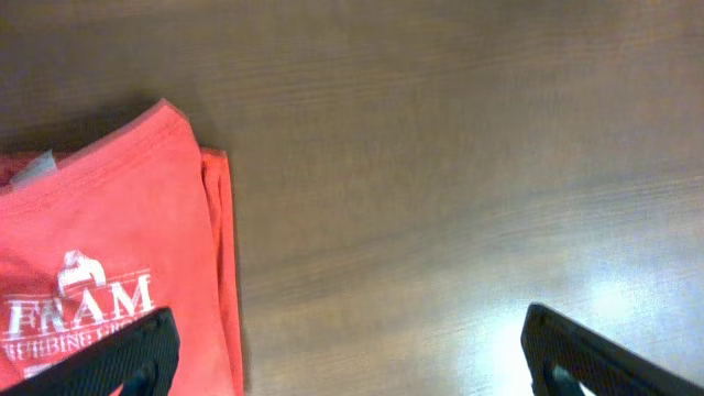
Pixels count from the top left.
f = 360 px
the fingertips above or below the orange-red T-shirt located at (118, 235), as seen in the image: below
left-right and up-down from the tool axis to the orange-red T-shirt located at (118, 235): left: 7.1 inches; down: 2.9 inches
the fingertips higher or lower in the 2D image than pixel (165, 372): higher
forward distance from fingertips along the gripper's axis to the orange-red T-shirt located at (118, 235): 6.4 inches
